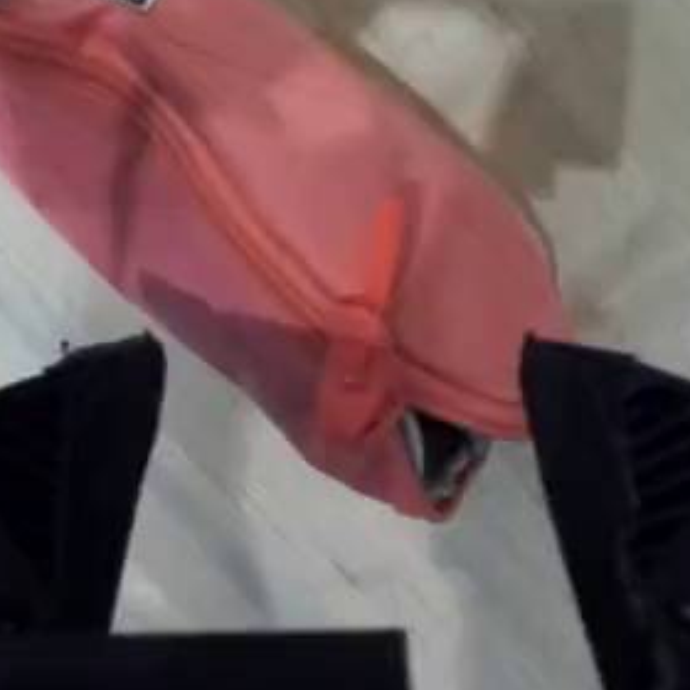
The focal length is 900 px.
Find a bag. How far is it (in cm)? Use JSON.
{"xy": [245, 181], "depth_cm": 20.4}
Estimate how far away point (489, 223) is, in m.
0.23
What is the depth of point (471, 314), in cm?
21.8
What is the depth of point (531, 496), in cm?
30.7
